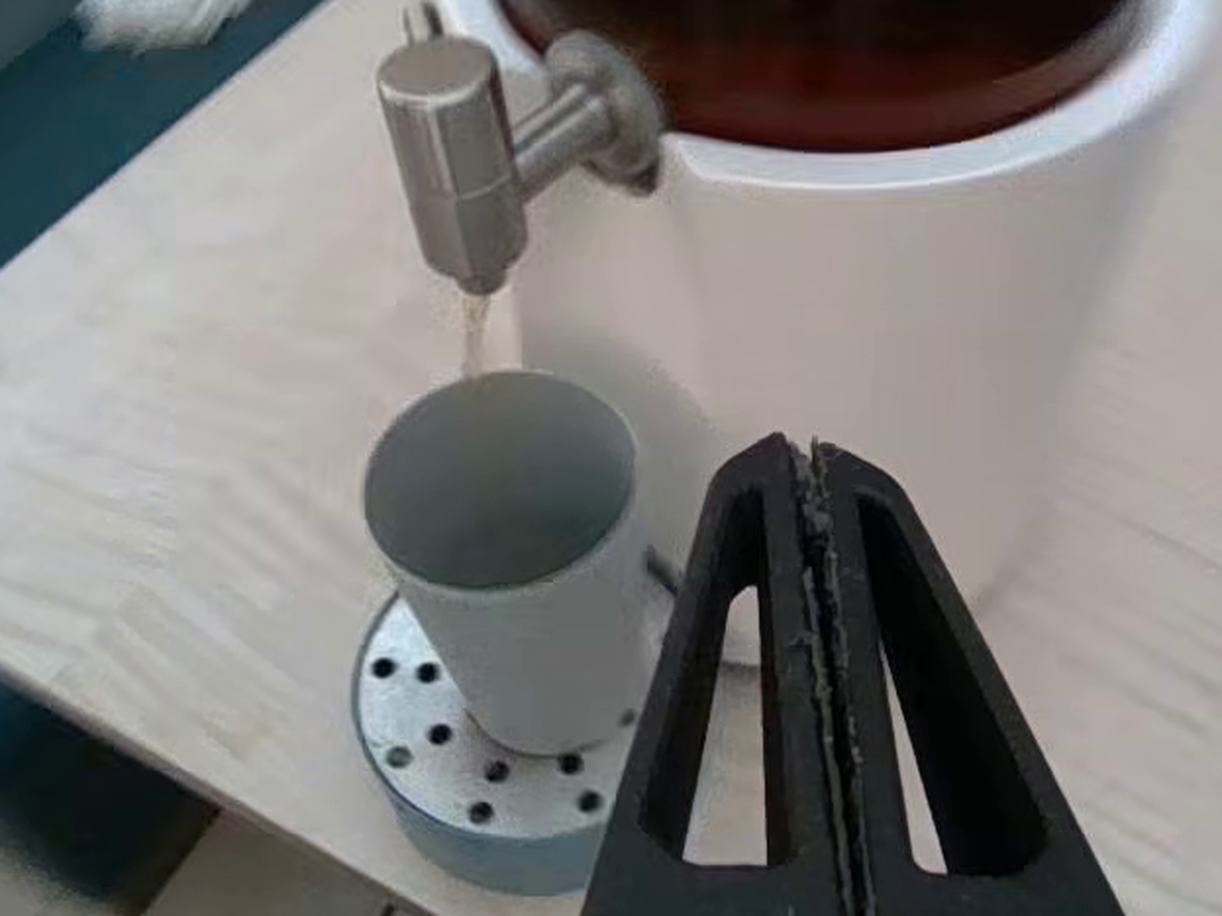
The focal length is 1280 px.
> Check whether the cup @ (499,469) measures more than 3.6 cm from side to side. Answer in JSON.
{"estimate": true}
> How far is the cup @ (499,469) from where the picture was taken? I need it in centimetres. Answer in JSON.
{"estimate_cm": 36.7}
